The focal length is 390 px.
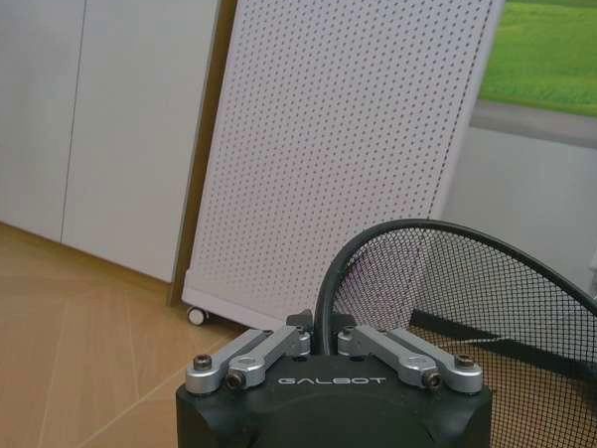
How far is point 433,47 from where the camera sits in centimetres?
77.2

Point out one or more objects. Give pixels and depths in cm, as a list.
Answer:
- appliance [348, 146]: 84.5 cm

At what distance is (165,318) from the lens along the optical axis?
104.2 cm

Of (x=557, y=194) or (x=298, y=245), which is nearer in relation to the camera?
(x=298, y=245)

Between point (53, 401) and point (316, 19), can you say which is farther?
point (316, 19)

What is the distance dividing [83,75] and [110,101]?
0.377ft

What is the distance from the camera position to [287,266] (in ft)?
3.018

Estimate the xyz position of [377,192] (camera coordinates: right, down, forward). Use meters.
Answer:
(0.169, -0.067, 0.836)

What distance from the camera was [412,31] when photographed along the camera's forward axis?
0.780 metres

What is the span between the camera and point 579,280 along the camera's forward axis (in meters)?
1.191

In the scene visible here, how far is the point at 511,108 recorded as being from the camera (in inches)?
47.35

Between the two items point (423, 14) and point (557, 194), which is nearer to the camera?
point (423, 14)

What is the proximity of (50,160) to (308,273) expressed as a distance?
856 mm

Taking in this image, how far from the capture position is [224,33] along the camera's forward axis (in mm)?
970

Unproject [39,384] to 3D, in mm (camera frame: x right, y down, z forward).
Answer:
(-472, 294, 704)

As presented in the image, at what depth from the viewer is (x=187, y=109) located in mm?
1000

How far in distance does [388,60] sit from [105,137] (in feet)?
2.558

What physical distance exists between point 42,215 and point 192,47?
0.696m
